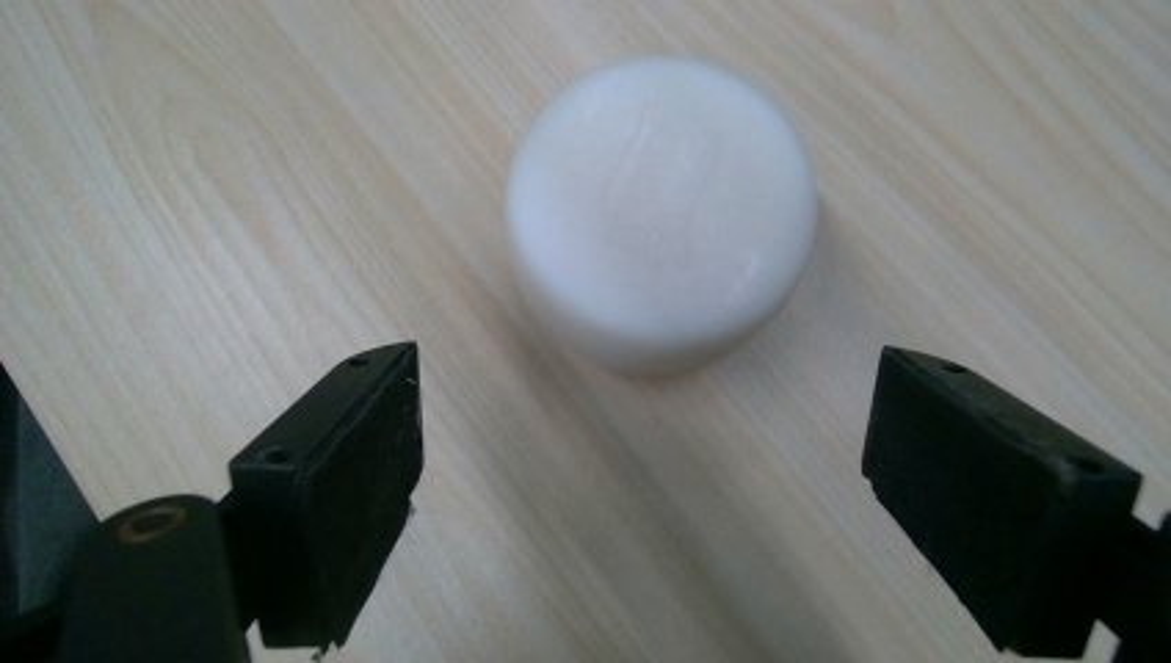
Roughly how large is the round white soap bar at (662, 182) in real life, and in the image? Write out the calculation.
Physical size ≈ 6.5 cm
Opposite edges: (662, 59), (662, 371)
Apparent size = 371 − 59 = 312 px
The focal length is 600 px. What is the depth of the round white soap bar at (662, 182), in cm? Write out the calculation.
Distance = focal length × physical size / apparent size = 600 × 6.5 / 312 = 12.5 cm
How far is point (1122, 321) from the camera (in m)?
0.15
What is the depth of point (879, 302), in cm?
14.8
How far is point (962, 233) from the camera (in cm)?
15.1
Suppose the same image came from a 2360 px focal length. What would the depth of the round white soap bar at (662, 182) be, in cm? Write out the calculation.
Distance = focal length × physical size / apparent size = 2360 × 6.5 / 312 = 49.2 cm
